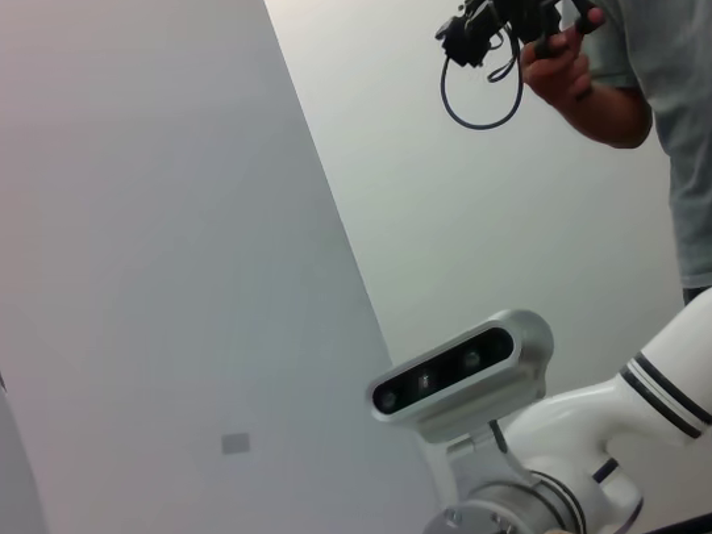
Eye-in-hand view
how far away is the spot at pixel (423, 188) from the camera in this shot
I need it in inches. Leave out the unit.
95.8
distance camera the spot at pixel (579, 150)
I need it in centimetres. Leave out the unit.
246.9
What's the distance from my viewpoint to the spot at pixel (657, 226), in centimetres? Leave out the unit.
249.1
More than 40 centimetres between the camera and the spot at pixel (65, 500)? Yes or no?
Yes
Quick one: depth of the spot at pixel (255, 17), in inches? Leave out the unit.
38.5
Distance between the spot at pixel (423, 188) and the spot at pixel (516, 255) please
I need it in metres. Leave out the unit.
0.344
